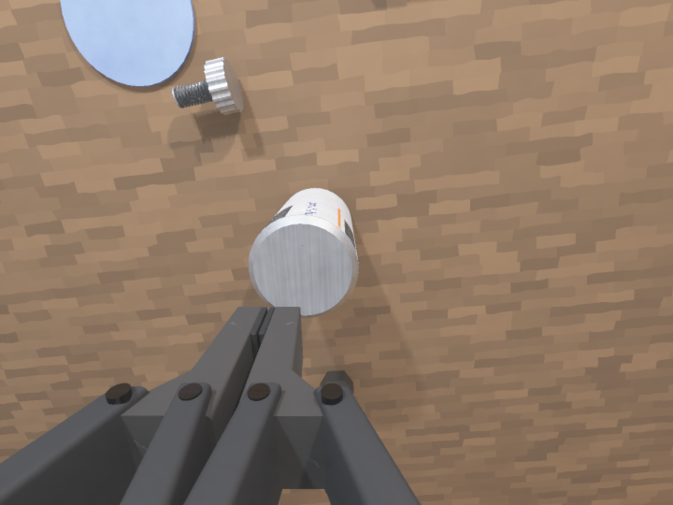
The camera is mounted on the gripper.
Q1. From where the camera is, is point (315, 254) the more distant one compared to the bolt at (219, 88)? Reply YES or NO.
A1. NO

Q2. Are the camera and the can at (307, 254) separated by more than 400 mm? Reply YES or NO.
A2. NO

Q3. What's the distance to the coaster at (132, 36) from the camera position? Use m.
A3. approx. 0.258 m

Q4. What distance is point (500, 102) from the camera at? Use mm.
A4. approx. 275 mm

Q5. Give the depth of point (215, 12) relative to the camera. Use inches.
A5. approx. 10.1 in

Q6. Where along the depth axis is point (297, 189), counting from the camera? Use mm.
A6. approx. 299 mm

